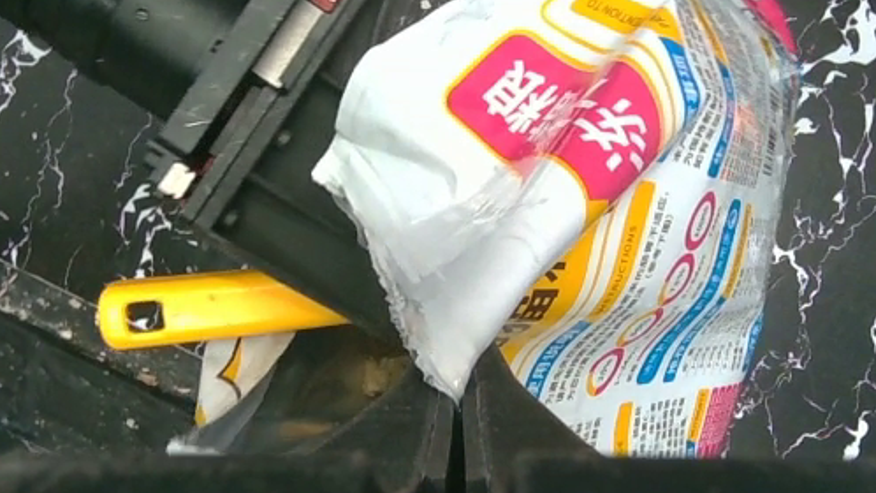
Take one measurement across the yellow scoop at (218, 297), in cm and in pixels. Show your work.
Physical span ≈ 2.1 cm
Opposite edges: (216, 273), (222, 336)
Span in the image = √((222 − 216)² + (336 − 273)²) = 63 px
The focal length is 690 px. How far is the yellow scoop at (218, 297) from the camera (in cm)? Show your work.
Depth = focal length × physical span ÷ span in the image = 690 × 2.1 ÷ 63 = 23.0 cm
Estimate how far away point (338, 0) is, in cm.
21.3
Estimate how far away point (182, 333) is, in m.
0.228
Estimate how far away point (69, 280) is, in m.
0.432
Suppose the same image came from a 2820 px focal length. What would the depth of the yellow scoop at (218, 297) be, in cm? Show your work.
Depth = focal length × physical span ÷ span in the image = 2820 × 2.1 ÷ 63 = 94.0 cm
